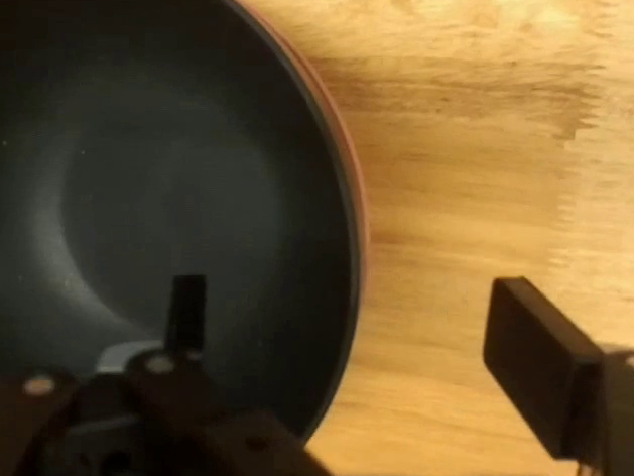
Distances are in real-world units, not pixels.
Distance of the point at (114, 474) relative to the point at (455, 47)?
Just about 19.6 cm.
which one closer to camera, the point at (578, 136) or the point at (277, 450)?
I'd say the point at (277, 450).
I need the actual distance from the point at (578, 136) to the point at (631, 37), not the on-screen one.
It's about 3.4 cm.
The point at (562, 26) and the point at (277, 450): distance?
approx 20.7 cm
